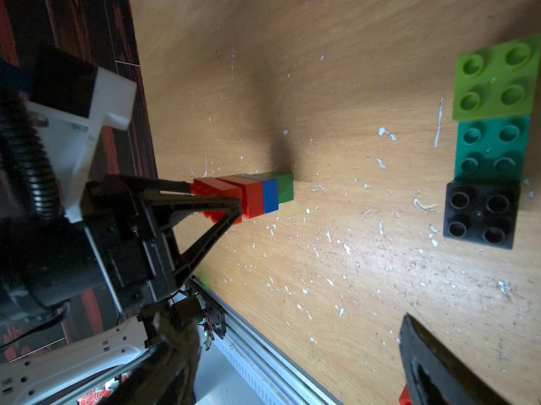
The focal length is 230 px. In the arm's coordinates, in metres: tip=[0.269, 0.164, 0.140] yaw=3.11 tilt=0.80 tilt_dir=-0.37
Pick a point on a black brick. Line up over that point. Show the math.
Black brick: pixel (479, 212)
Going straight down, the gripper lands at: (408, 239)
Error right in the picture ≈ 0.046 m
Error up in the picture ≈ 0.038 m
Picture right, in the arm's axes = (cos(yaw), sin(yaw)) = (cos(3.11), sin(3.11)) = (-1.000, 0.032)
Picture up, in the arm's axes = (-sin(yaw), cos(yaw)) = (-0.032, -1.000)
Move = error right · picture right + error up · picture up = 0.046 · (-1.000, 0.032) + 0.038 · (-0.032, -1.000) = (-0.047, -0.037) m
New position = tip + move = (0.269, 0.164) + (-0.047, -0.037) = (0.222, 0.127) m
Distance to move = √((-0.047)² + (-0.037)²) = 0.060 m
Lined up to begin with (within 0.02 m)? 0.060 ≥ 0.02, so no
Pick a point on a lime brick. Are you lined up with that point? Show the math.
Lime brick: pixel (496, 78)
Going straight down, the gripper lands at: (408, 239)
Error right in the picture ≈ 0.044 m
Error up in the picture ≈ 0.100 m
Picture right, in the arm's axes = (cos(yaw), sin(yaw)) = (cos(3.11), sin(3.11)) = (-1.000, 0.032)
Picture up, in the arm's axes = (-sin(yaw), cos(yaw)) = (-0.032, -1.000)
Move = error right · picture right + error up · picture up = 0.044 · (-1.000, 0.032) + 0.100 · (-0.032, -1.000) = (-0.047, -0.099) m
New position = tip + move = (0.269, 0.164) + (-0.047, -0.099) = (0.222, 0.065) m
Distance to move = √((-0.047)² + (-0.099)²) = 0.110 m
Lined up (within 0.02 m)? 0.110 ≥ 0.02, so no
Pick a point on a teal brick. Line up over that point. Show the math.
Teal brick: pixel (491, 147)
Going straight down, the gripper lands at: (408, 239)
Error right in the picture ≈ 0.045 m
Error up in the picture ≈ 0.070 m
Picture right, in the arm's axes = (cos(yaw), sin(yaw)) = (cos(3.11), sin(3.11)) = (-1.000, 0.032)
Picture up, in the arm's axes = (-sin(yaw), cos(yaw)) = (-0.032, -1.000)
Move = error right · picture right + error up · picture up = 0.045 · (-1.000, 0.032) + 0.070 · (-0.032, -1.000) = (-0.047, -0.069) m
New position = tip + move = (0.269, 0.164) + (-0.047, -0.069) = (0.222, 0.095) m
Distance to move = √((-0.047)² + (-0.069)²) = 0.083 m
Lined up to begin with (within 0.02 m)? 0.083 ≥ 0.02, so no
